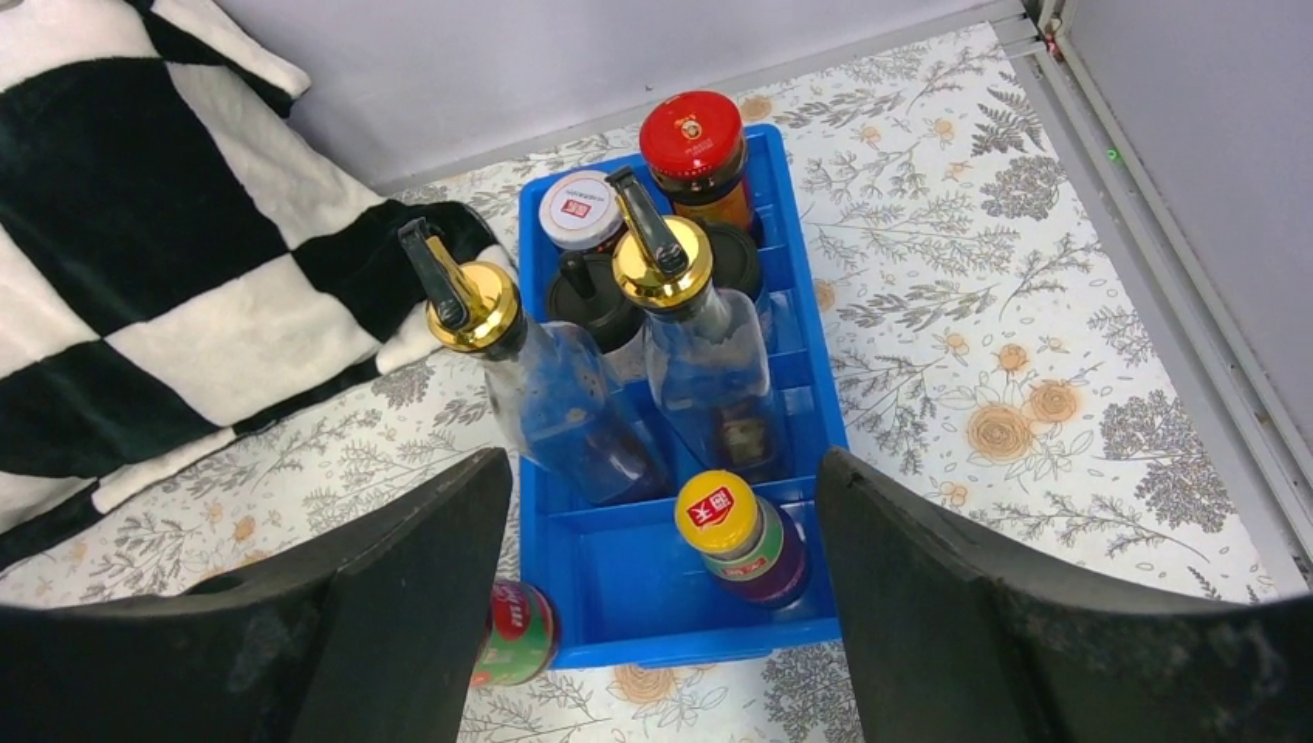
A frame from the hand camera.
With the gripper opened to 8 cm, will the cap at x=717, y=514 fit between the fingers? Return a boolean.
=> true
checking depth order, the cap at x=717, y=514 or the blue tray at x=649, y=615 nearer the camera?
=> the cap
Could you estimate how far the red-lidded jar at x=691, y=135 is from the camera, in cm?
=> 41.7 cm
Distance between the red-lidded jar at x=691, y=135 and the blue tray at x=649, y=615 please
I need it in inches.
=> 12.2 in
